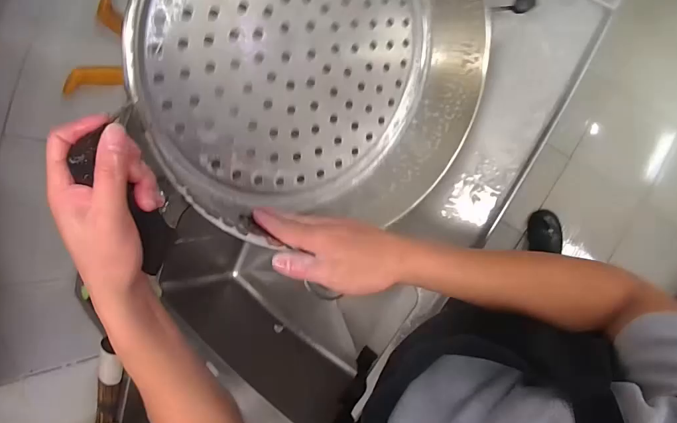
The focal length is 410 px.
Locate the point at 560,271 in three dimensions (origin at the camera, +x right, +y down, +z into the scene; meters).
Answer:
(0.191, 0.056, 0.317)

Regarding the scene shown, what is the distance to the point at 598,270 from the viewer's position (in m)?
0.309

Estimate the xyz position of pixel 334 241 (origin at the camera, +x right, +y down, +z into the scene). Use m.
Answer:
(-0.003, 0.026, 0.359)

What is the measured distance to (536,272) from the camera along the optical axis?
0.326 meters

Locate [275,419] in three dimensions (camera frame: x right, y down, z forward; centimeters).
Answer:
(-13.5, 38.4, 68.9)

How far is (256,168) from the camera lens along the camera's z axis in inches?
18.59

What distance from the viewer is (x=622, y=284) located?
293mm

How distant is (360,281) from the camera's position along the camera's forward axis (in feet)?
1.141

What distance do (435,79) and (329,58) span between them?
0.522 ft

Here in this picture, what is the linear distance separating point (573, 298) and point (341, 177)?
1.087 feet

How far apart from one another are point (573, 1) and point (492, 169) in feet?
0.923

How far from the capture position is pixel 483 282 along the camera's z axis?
33.9 cm

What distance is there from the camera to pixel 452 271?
34.4 cm

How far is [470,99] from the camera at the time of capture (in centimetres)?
48.7

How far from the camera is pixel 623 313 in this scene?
0.957ft

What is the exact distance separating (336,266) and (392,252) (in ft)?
0.163
